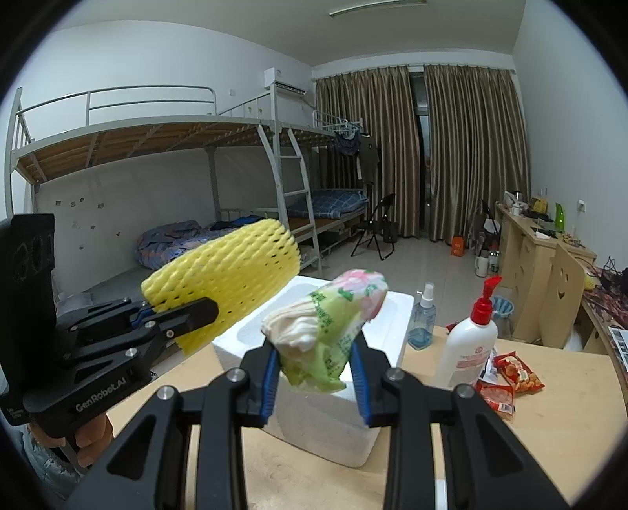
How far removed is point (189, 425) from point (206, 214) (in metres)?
2.60

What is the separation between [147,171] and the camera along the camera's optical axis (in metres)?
1.69

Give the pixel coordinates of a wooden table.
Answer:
(550, 432)

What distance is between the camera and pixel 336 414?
0.556 feet

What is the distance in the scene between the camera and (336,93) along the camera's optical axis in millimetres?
3158

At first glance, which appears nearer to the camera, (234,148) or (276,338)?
(276,338)

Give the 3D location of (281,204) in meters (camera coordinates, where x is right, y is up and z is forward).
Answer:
(-0.239, 0.453, 1.697)

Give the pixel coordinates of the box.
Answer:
[389, 314]

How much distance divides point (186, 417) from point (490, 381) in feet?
1.34

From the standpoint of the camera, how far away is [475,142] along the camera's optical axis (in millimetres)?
2372

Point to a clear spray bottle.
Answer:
[423, 318]

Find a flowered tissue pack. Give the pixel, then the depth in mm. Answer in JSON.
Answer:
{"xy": [334, 326], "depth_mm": 102}

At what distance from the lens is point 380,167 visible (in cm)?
328.7

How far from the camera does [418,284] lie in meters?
2.11

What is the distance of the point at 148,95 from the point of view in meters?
1.43

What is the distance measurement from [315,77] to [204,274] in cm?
452.6

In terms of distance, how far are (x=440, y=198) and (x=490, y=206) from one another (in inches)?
29.29

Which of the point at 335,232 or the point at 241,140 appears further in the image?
the point at 335,232

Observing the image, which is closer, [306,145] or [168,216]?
[168,216]

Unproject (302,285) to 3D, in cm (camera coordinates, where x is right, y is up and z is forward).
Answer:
(-1.7, -2.5, 33.3)

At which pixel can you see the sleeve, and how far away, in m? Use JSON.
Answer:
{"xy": [224, 286], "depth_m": 0.149}

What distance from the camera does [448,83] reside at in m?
2.19
